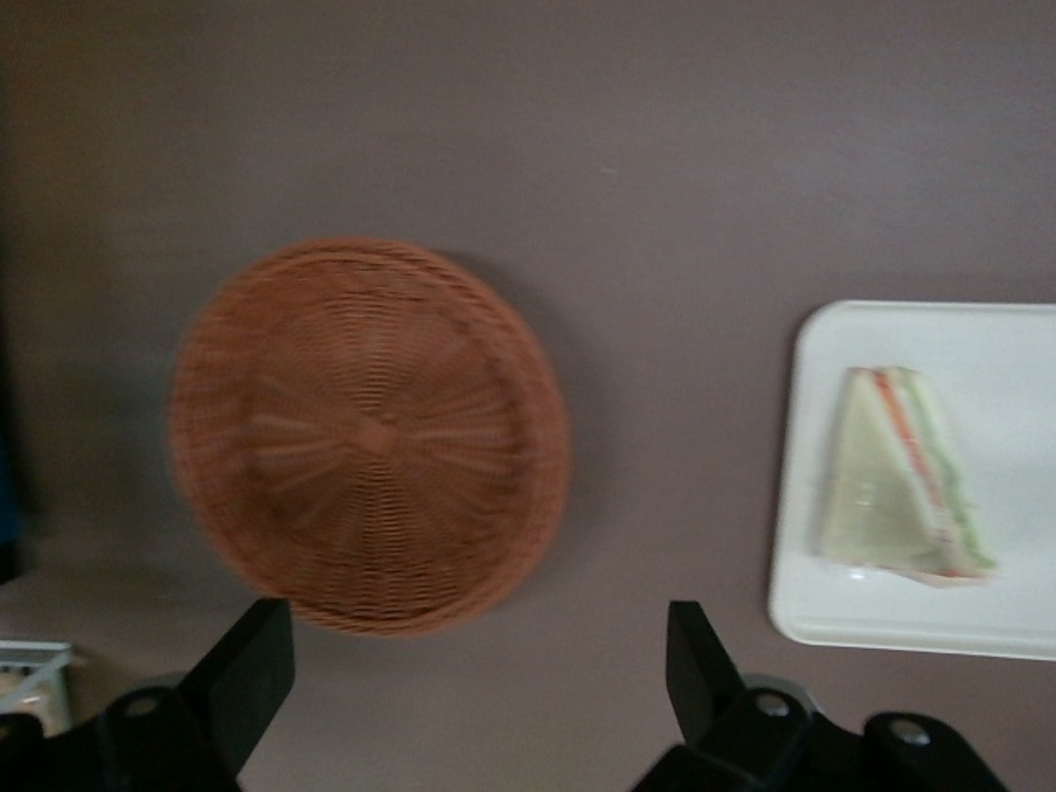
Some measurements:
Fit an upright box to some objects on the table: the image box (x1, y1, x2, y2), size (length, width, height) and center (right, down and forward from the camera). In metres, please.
brown wicker basket: [170, 239, 569, 635], [0.283, 0.281, 0.056], [-0.115, 0.032, 0.476] m

